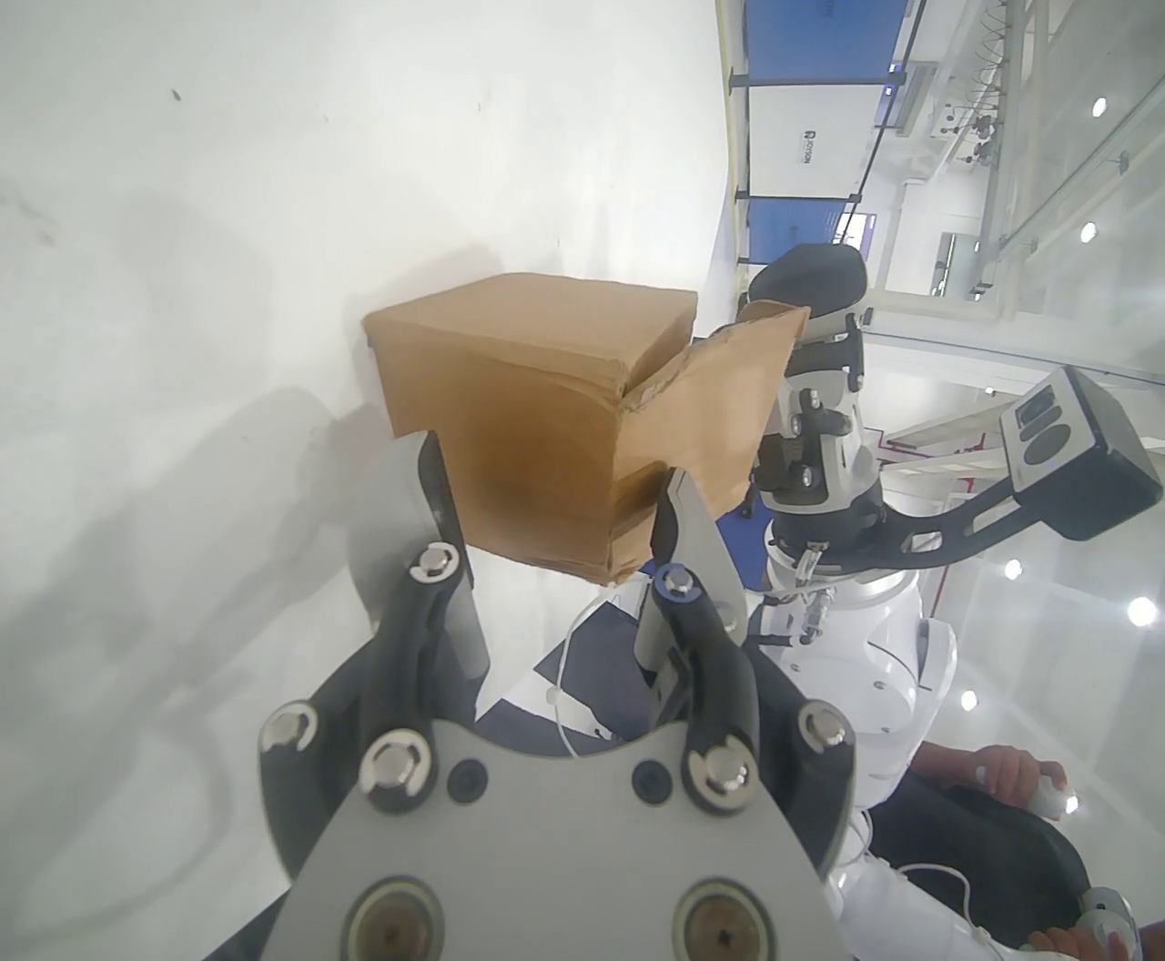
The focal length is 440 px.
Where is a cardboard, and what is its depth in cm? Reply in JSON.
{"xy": [560, 395], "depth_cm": 11.0}
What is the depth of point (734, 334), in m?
0.127
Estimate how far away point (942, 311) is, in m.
4.716
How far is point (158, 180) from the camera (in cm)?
7.6
